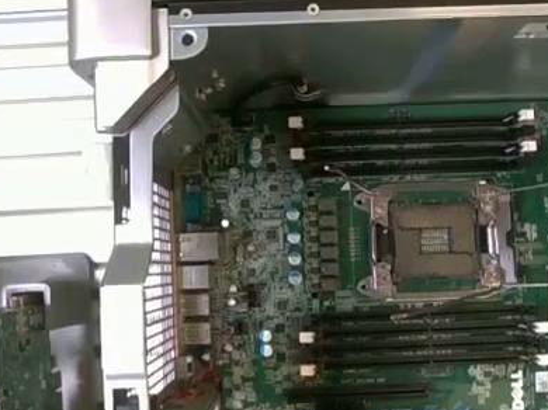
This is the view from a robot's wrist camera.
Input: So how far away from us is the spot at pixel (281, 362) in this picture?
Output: Approx. 35.3 cm
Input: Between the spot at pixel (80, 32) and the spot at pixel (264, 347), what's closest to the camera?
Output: The spot at pixel (80, 32)
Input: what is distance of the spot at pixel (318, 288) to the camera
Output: Approx. 35.7 cm
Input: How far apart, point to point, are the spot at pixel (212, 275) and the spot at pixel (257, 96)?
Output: Approx. 11.6 cm
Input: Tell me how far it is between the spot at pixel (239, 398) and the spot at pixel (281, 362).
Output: Approx. 3.6 cm
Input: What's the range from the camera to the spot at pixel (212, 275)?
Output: Approx. 35.6 cm
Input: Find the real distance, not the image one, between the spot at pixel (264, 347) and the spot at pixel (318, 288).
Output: Approx. 5.1 cm
